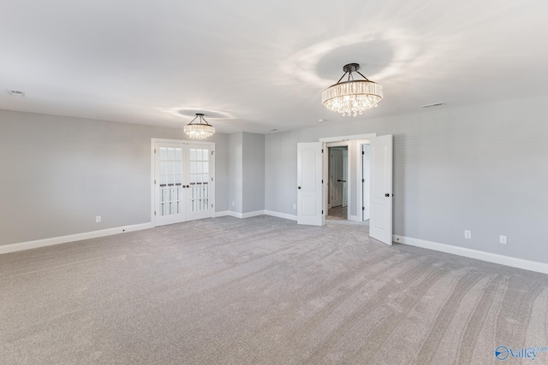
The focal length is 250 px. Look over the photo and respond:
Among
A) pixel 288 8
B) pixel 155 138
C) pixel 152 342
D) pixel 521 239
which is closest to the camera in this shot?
pixel 288 8

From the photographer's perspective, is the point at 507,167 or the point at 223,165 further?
the point at 223,165

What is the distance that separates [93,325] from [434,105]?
5.21 m

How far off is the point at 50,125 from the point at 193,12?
186 inches

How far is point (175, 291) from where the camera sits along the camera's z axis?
2971 millimetres

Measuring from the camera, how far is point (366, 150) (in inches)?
273

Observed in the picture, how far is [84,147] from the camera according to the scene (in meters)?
5.04

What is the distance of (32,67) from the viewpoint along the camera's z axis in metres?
2.48

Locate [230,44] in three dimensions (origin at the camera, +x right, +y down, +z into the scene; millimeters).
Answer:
(-356, -1135, 2078)

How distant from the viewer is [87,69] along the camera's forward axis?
101 inches

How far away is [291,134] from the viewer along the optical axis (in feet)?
22.6

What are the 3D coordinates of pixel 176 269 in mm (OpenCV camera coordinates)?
(-1377, 1237, 3576)

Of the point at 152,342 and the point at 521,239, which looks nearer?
the point at 152,342

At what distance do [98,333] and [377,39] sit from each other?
3.41 m

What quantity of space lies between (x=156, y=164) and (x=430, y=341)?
598 centimetres

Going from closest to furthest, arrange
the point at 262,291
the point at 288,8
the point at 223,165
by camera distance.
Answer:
the point at 288,8
the point at 262,291
the point at 223,165

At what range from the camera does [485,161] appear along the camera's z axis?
3.93 meters

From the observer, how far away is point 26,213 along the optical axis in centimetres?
448

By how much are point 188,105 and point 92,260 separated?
2853 mm

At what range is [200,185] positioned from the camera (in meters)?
7.00

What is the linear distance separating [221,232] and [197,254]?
1359 mm

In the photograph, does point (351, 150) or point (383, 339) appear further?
point (351, 150)

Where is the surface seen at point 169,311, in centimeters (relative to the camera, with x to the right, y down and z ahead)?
(-106, 131, 256)
